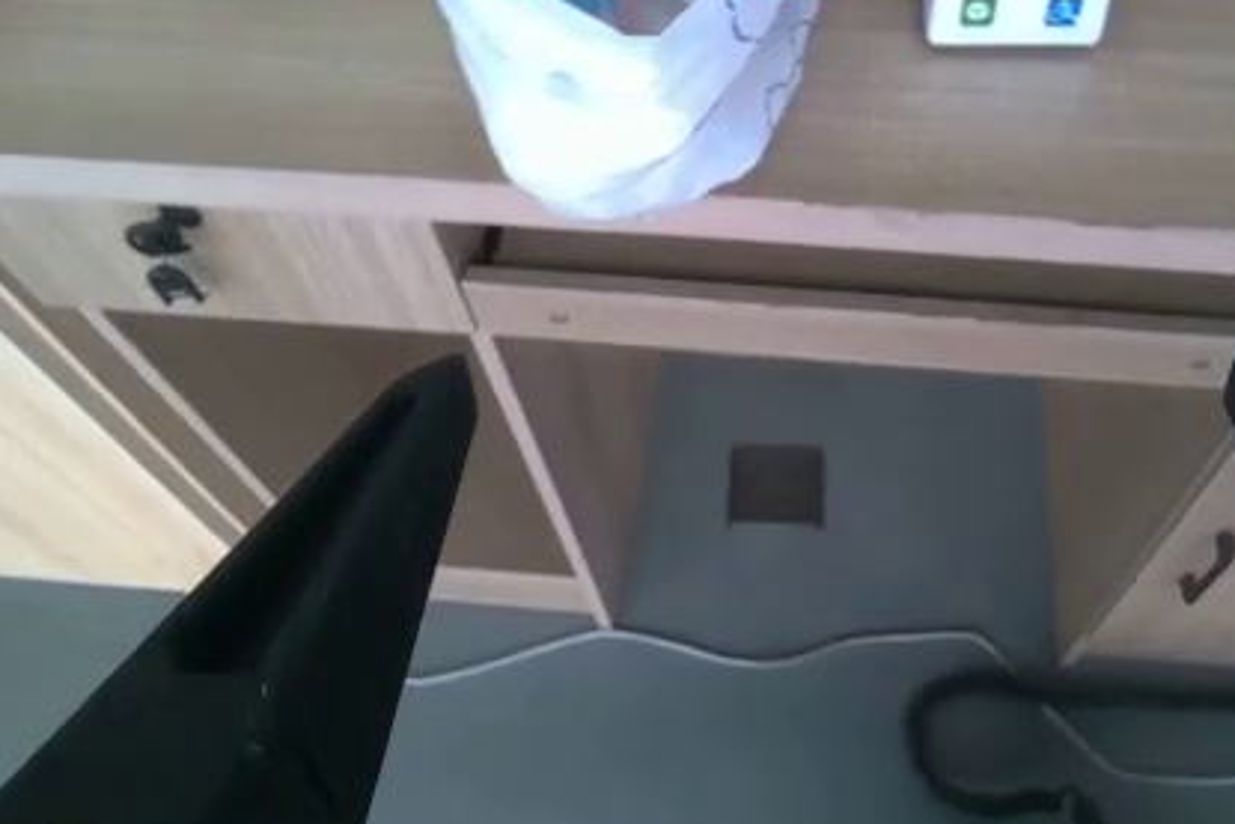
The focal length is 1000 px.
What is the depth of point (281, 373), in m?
0.903
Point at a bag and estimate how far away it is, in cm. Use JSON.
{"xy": [632, 63], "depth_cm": 39.4}
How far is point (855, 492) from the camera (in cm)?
121.5
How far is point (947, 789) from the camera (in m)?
1.022
